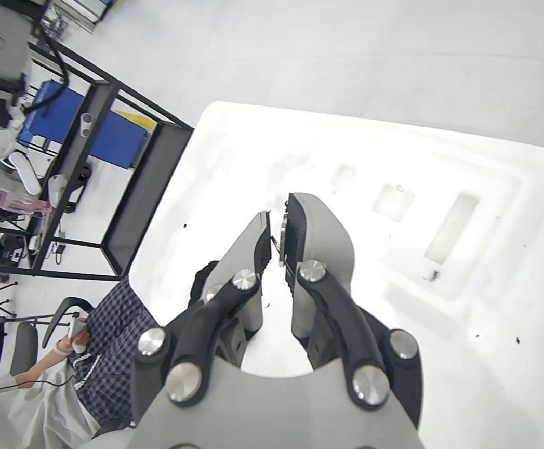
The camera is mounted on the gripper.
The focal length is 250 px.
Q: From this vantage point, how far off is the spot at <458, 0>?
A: 95.9 cm, roughly.
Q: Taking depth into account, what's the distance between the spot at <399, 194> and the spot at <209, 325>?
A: It's about 35.7 cm.
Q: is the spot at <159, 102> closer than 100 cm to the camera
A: no
